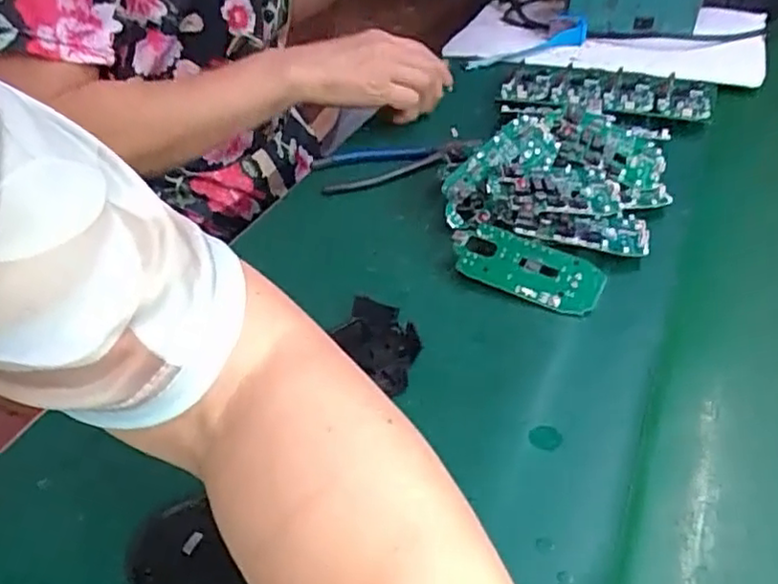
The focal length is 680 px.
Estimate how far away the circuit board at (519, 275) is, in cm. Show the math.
Edges: (451, 238), (601, 294)
True size ≈ 10.3 cm
Apparent size = √((601 − 451)² + (294 − 238)²) = 160 px
Depth = focal length × true size ÷ apparent size = 680 × 10.3 ÷ 160 = 43.8 cm
